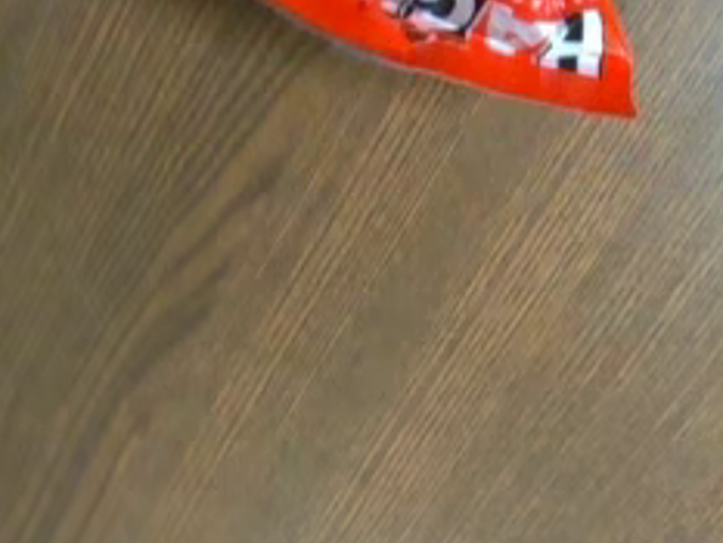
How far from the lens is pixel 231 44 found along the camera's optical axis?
0.30 meters

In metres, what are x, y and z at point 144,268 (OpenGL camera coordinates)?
(-0.069, 0.001, -0.318)

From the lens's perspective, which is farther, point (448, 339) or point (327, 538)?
point (327, 538)

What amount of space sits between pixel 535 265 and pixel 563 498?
8.1 centimetres

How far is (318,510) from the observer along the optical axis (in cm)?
34.0

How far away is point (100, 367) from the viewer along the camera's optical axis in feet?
1.08

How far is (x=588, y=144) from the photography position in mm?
300

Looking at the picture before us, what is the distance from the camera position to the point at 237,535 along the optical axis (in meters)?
0.34

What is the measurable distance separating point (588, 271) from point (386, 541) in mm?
115

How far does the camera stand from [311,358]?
324mm

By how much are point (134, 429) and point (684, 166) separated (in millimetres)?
194

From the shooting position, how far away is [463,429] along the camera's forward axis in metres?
0.33

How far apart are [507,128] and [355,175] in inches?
1.87

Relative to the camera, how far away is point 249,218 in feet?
1.02

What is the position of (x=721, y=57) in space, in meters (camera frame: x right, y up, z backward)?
(0.104, 0.062, -0.290)

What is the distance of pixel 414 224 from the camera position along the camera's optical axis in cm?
31.0

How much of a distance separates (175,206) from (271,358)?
0.06 m

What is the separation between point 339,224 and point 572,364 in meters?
0.09

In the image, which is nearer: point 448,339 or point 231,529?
point 448,339

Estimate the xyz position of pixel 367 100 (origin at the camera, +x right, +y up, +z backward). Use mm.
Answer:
(2, 51, -299)
